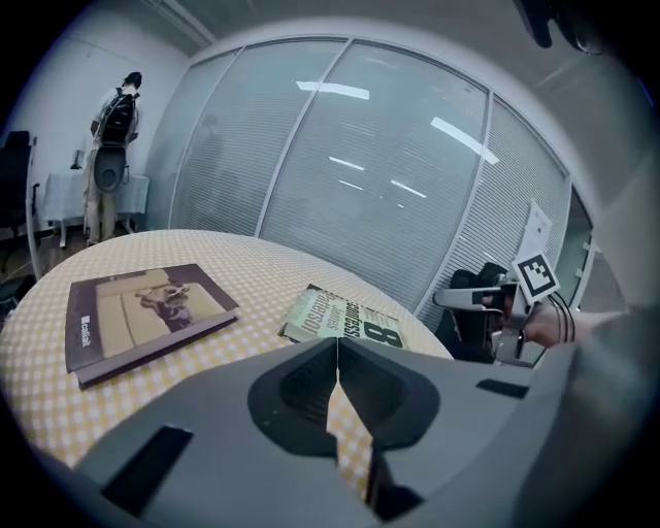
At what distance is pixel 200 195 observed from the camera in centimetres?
94.3

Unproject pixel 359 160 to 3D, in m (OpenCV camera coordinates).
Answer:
(0.144, -0.560, 0.745)

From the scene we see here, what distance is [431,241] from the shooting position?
0.767 metres

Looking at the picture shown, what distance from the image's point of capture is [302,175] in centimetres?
81.2

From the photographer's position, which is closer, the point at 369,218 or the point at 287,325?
the point at 287,325

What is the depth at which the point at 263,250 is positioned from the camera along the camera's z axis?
0.587 metres

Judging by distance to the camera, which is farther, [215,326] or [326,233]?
[326,233]

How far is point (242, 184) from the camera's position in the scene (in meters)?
0.873

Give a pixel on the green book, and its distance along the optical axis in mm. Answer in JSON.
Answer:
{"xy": [345, 322], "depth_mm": 297}

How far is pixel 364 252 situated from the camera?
844 mm

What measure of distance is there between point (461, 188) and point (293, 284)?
990 millimetres

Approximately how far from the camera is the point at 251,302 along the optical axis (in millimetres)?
286

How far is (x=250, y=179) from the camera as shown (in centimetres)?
85.9

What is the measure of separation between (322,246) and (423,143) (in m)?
0.825

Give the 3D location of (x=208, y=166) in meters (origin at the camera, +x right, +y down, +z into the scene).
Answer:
(-0.940, -0.741, 0.882)

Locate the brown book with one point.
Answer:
[143,316]

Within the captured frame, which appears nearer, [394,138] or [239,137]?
[394,138]

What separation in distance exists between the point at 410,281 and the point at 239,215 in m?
1.146

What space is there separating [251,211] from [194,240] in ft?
1.849
